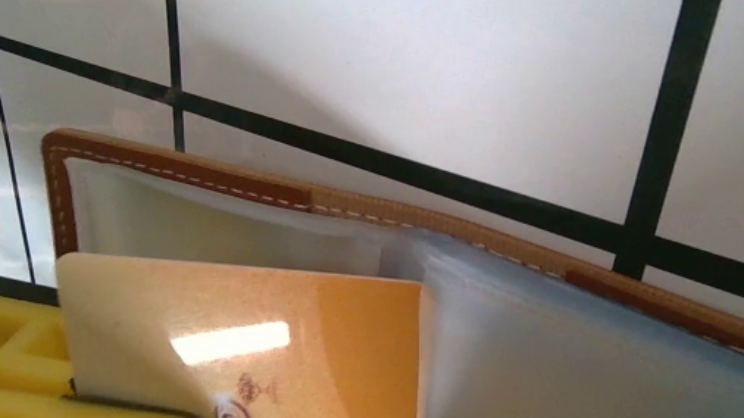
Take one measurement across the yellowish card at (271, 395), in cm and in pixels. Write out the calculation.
True span ≈ 5.4 cm
Edge pixels: (77, 380), (414, 406)
Span in the image = √((414 − 77)² + (406 − 380)²) = 338 px
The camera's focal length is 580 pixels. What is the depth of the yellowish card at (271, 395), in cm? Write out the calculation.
Depth = focal length × true span ÷ span in the image = 580 × 5.4 ÷ 338 = 9.3 cm
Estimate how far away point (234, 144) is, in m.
0.116
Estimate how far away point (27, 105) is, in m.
0.170
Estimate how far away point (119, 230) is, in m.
0.113
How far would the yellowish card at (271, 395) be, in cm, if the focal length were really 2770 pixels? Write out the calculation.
Depth = focal length × true span ÷ span in the image = 2770 × 5.4 ÷ 338 = 44.3 cm
